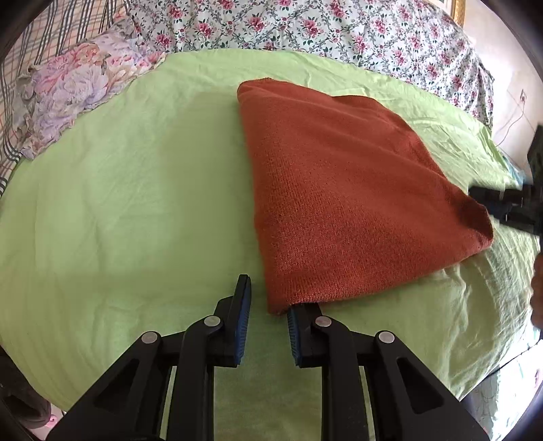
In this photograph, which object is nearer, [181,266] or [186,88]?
[181,266]

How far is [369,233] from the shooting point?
118 mm

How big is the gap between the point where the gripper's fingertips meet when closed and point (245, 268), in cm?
1.7

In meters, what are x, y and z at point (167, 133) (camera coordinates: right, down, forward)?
(-0.129, -0.121, 0.227)

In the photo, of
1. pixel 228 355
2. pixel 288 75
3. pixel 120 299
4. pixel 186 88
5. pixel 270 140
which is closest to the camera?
pixel 228 355

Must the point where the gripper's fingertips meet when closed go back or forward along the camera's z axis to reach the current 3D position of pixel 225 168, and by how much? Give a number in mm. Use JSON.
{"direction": "forward", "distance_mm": 61}

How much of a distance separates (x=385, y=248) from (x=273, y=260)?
0.071 m

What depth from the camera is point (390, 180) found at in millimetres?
149

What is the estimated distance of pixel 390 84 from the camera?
407 mm

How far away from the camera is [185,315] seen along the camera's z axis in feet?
0.372

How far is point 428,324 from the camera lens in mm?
107

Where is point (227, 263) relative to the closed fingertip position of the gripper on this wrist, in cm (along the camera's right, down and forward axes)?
(-2.7, -1.1, 0.6)

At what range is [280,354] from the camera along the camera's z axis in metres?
0.104

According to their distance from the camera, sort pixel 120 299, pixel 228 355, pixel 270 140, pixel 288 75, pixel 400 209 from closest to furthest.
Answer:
pixel 228 355 → pixel 120 299 → pixel 400 209 → pixel 270 140 → pixel 288 75

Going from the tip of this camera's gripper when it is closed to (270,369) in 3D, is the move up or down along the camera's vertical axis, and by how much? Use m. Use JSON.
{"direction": "down", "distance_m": 0.045}

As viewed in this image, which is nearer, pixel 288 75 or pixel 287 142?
pixel 287 142

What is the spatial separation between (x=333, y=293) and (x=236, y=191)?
115 millimetres

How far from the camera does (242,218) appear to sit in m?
0.159

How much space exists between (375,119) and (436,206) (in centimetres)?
12.9

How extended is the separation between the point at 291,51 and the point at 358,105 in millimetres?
367

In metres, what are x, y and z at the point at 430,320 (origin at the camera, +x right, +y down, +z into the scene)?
(0.121, 0.069, 0.108)

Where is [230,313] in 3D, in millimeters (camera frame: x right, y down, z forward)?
(-16, 36, 82)

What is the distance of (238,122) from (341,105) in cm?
13.7

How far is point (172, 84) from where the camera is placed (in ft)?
1.041

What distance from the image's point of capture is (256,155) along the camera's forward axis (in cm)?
16.0

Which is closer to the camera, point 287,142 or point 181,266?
point 181,266

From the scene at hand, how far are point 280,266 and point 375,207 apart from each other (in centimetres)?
8.1
